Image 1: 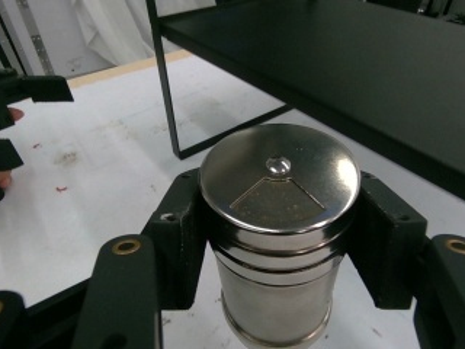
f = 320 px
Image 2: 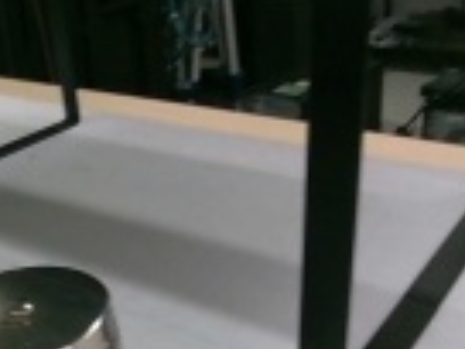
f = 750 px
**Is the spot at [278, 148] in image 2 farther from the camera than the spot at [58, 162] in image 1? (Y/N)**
Y.

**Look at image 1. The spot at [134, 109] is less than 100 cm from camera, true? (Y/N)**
Y.

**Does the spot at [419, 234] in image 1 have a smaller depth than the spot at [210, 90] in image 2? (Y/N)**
Y.

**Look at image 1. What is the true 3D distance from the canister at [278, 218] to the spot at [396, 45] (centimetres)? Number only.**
22.9

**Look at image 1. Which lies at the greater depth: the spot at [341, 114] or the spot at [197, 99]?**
spot at [197, 99]

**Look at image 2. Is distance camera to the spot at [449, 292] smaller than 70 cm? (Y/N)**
Y.

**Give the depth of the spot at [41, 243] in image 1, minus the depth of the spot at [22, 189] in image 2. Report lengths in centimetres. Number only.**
-14.3

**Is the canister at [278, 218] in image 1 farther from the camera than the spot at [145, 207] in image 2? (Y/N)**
N.

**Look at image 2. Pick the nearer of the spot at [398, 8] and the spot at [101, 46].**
spot at [101, 46]

